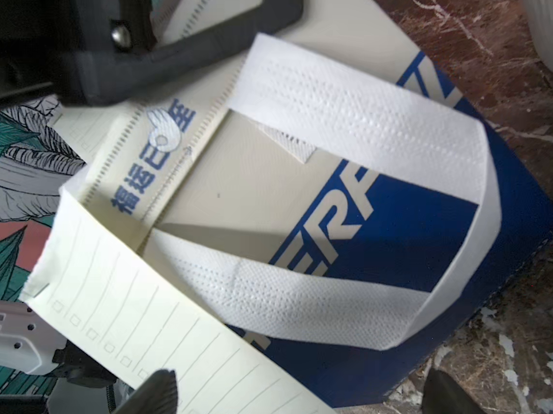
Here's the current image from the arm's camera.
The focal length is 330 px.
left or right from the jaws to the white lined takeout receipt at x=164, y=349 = left
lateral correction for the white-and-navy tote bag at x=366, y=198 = right
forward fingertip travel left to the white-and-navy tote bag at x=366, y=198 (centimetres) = 7
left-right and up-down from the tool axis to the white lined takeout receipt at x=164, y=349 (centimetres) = left by 6, down by 3
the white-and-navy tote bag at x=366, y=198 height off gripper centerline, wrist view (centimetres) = up by 2
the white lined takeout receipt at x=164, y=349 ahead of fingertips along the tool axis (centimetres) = 4
